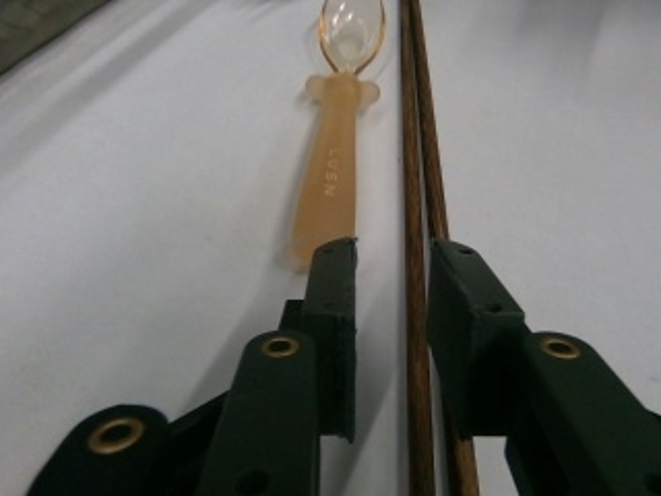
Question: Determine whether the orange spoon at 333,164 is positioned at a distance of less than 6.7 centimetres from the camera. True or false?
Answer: false

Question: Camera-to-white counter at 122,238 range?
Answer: approx. 13.5 centimetres

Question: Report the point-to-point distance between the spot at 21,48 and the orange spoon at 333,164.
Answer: approx. 11.6 centimetres

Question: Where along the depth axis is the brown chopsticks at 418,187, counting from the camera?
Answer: approx. 15.2 centimetres

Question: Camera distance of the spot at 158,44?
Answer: approx. 17.8 centimetres

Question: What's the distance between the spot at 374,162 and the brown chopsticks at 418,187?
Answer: approx. 1.9 centimetres

